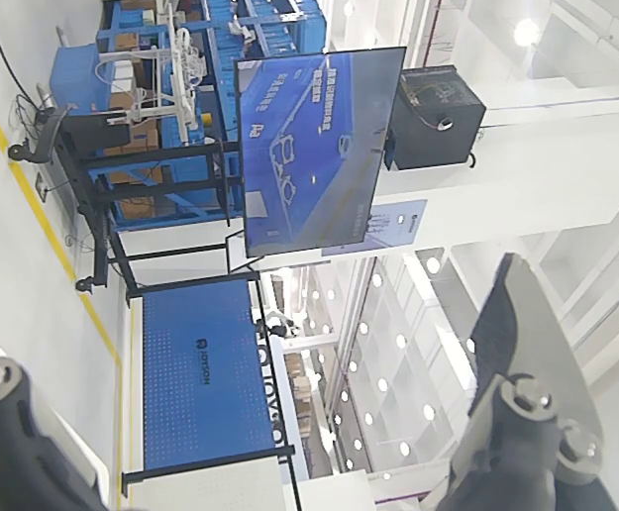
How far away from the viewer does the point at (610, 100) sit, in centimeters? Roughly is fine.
393 cm
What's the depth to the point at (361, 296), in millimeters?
6726 mm
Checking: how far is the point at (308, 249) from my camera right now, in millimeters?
3223 mm
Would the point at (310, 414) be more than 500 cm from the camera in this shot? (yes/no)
yes
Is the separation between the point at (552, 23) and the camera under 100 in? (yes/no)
no
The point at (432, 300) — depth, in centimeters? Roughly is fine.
622 cm
